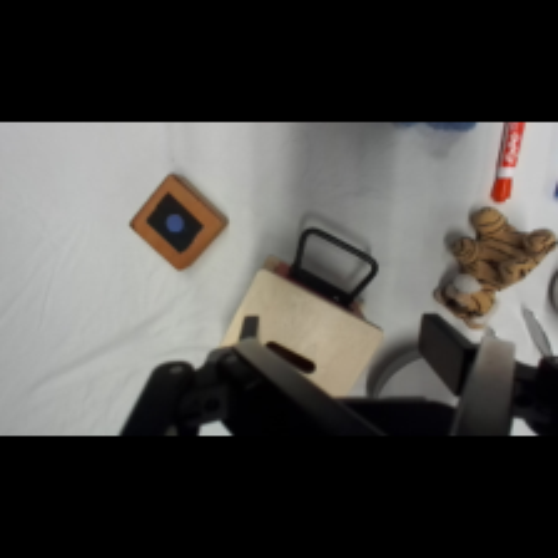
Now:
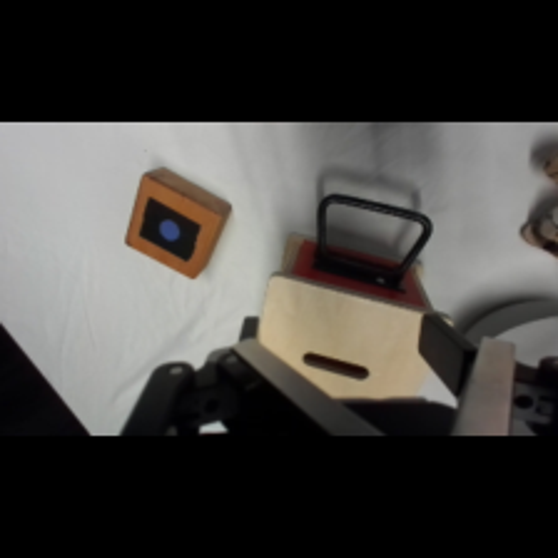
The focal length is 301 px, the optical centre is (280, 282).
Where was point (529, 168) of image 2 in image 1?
[443, 248]
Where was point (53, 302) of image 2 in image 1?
[17, 267]
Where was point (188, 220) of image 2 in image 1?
[194, 219]
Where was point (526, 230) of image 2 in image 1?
[437, 292]
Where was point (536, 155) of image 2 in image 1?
[447, 240]
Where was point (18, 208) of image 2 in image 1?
[28, 171]
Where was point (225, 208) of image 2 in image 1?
[225, 220]
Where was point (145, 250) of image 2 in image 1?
[145, 235]
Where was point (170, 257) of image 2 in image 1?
[166, 246]
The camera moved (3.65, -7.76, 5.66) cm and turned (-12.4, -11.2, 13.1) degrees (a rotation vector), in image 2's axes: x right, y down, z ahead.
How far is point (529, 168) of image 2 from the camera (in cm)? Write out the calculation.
Match in image 1: (443, 248)
Lens distortion: small
Corrected for the turn = (443, 248) rotated by (12.4, 11.2, -13.1) degrees = (521, 117)
Shift in y = 117 − 168 = -51 px
Pixels from centre = 117 − 282 = -165 px
Depth = (focal length × move down − pixels from centre × move ahead) / shift = (301 × (-7.76) − (-165) × 5.66) / (-51) = (-2335.76 − (-933.9)) / (-51) = -1401.86 / (-51) = 27.5 cm
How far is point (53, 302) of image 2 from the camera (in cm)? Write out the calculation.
Match in image 1: (17, 267)
Lens distortion: small
Corrected for the turn = (17, 267) rotated by (12.4, 11.2, -13.1) degrees = (100, 254)
Shift in y = 254 − 302 = -48 px
Pixels from centre = 254 − 282 = -28 px
Depth = (focal length × move down − pixels from centre × move ahead) / shift = (301 × (-7.76) − (-28) × 5.66) / (-48) = (-2335.76 − (-158.48)) / (-48) = -2177.28 / (-48) = 45.4 cm
